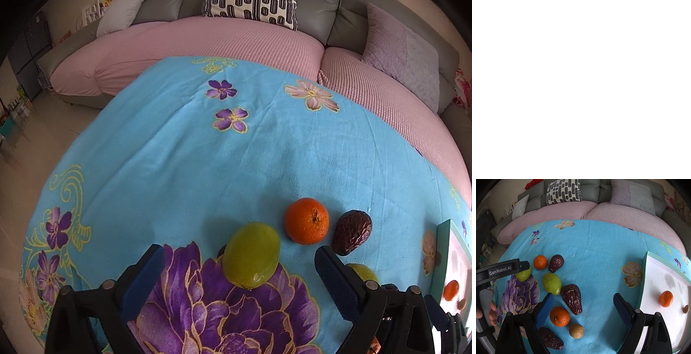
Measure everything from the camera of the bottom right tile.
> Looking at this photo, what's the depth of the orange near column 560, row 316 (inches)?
4.2 inches from the camera.
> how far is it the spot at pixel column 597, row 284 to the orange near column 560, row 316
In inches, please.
Roughly 3.6 inches.
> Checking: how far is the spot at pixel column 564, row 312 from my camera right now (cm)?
11.5 centimeters.
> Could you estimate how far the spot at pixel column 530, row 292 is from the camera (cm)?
It's about 15.6 centimeters away.
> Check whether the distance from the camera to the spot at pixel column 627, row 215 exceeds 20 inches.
no
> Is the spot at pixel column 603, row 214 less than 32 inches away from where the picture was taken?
yes
